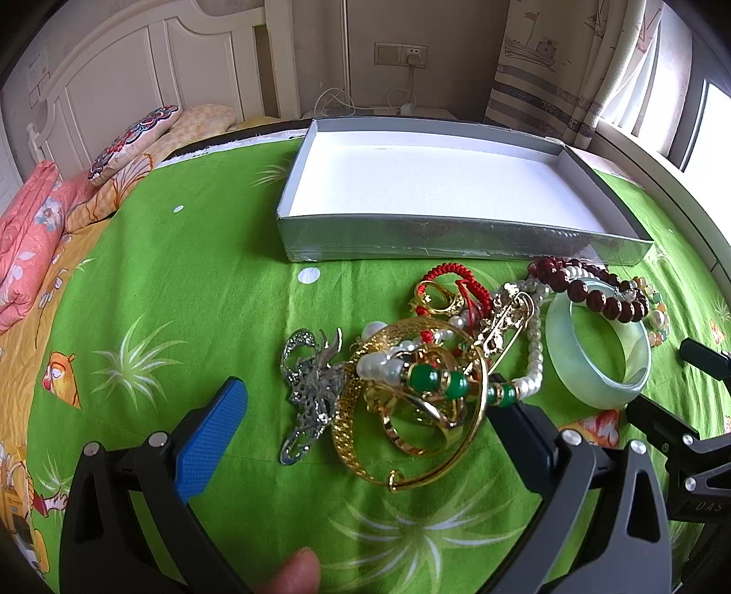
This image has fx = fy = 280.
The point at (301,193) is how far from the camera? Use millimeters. 204 millimeters.
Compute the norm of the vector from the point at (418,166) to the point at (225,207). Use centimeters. 17.2 centimeters.
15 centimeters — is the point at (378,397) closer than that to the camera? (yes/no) Yes.
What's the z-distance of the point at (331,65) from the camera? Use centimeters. 70.4 centimeters.
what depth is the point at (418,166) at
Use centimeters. 23.3 centimeters.
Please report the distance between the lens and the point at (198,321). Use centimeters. 14.1 centimeters.
